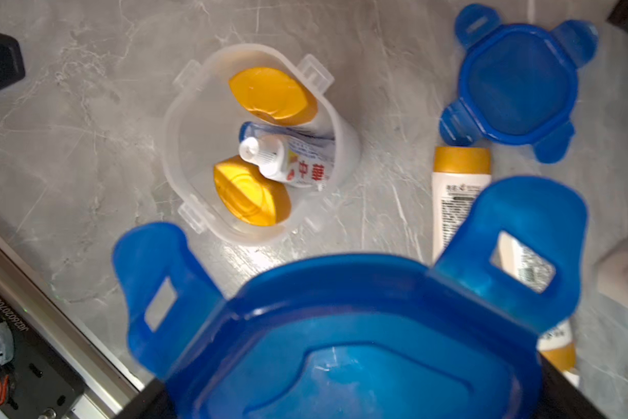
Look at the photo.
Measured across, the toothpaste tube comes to 2.7 cm.
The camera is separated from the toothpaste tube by 17.8 cm.
